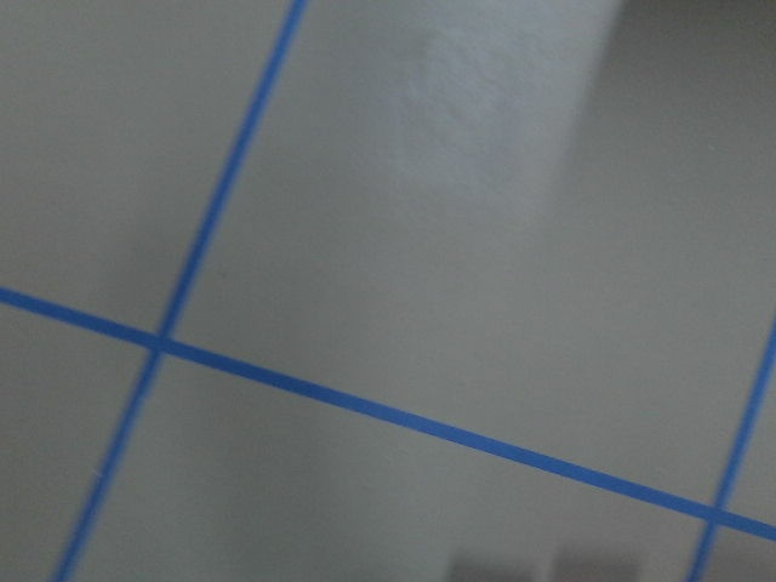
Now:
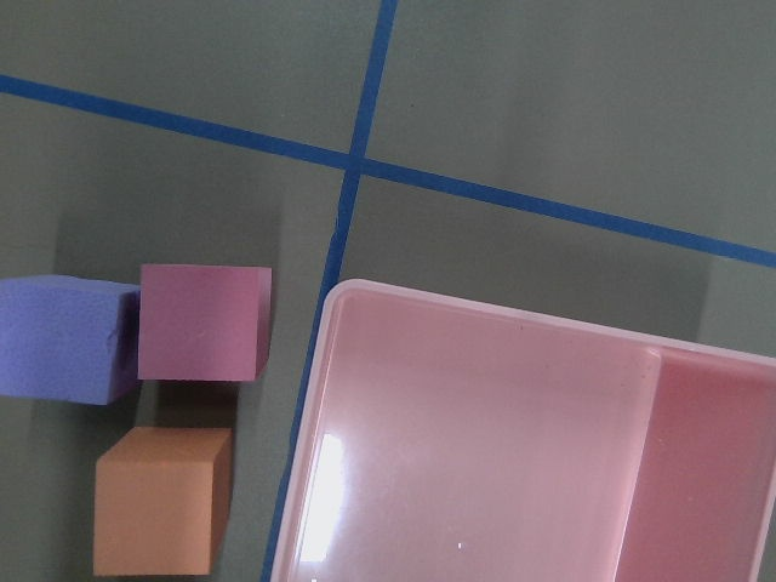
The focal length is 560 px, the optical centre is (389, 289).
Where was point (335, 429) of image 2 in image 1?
out of view
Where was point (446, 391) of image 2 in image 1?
out of view
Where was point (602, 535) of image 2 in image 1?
out of view
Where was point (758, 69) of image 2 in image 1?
out of view
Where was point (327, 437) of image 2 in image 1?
out of view
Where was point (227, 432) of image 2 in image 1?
out of view
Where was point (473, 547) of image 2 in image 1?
out of view
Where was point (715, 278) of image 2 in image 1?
out of view
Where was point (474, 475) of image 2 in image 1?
out of view
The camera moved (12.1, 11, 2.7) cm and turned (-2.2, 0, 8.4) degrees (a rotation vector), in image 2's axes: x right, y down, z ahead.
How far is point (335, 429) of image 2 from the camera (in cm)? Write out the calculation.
Match in image 1: out of view, so can't triangulate
Depth: about 35.8 cm
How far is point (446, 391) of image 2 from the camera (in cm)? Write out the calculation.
Match in image 1: out of view, so can't triangulate
Depth: about 36.5 cm
